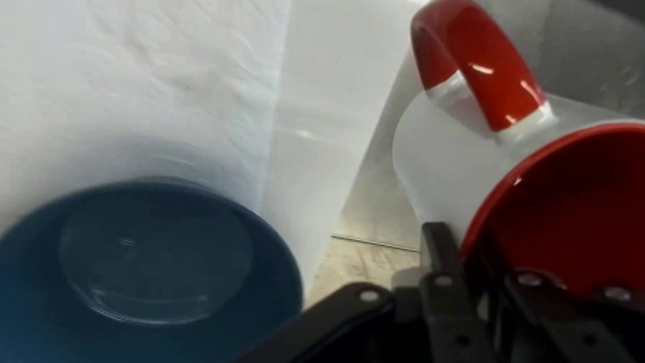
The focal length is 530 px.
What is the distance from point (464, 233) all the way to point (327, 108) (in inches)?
8.18

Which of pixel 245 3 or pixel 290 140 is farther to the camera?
pixel 290 140

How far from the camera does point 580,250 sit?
0.194 meters

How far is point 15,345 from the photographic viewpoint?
0.314 meters

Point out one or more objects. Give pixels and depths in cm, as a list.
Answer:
- steel sink (622, 35): 54.7 cm
- white mug (450, 166): 16.8 cm
- counter (345, 35): 32.2 cm

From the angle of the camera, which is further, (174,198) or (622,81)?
(622,81)

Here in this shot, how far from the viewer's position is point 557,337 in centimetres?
9.5

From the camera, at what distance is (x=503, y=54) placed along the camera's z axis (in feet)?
0.461

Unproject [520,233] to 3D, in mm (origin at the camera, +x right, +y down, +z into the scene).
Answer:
(82, 21, 216)

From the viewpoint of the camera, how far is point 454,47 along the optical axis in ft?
0.481

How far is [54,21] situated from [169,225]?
5.33 inches

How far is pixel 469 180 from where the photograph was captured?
154 millimetres

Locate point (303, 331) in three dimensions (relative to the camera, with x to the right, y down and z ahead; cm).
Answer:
(-0.4, 3.0, 10.8)

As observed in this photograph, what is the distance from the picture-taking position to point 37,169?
0.325 m

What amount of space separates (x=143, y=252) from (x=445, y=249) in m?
0.267

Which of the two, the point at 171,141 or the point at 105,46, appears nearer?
the point at 105,46

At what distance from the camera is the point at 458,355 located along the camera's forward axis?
0.091 metres

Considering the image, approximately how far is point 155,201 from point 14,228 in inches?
3.39
